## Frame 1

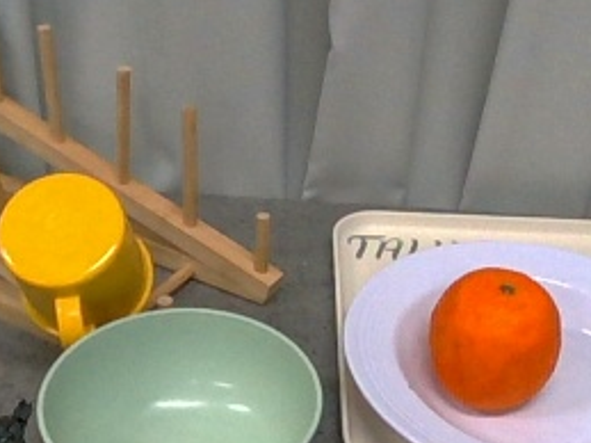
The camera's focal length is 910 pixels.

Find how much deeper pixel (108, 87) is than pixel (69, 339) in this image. 8.5 inches
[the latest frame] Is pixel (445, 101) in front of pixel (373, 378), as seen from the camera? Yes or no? No
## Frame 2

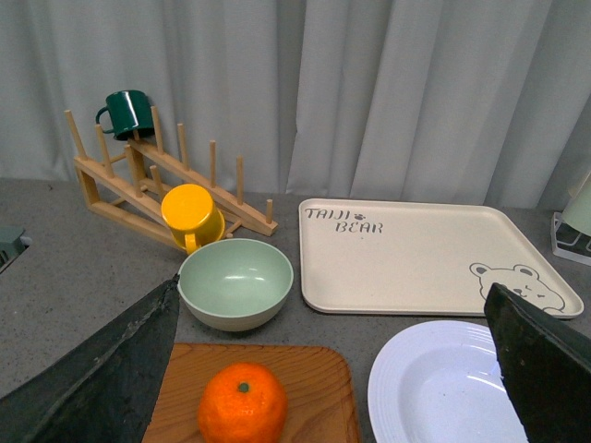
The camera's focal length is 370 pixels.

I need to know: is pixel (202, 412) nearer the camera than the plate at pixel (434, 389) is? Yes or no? Yes
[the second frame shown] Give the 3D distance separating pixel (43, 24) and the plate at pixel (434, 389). 30.2 inches
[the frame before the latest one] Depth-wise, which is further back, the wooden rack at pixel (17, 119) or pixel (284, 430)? The wooden rack at pixel (17, 119)
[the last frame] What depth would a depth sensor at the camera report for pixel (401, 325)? 18.3 inches
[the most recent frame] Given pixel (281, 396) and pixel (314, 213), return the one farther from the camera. Pixel (314, 213)
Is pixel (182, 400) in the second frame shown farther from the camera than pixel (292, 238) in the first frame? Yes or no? No
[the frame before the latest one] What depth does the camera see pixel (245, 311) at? 23.7 inches
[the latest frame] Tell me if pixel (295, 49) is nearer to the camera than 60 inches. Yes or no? Yes
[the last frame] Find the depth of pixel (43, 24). 23.0 inches
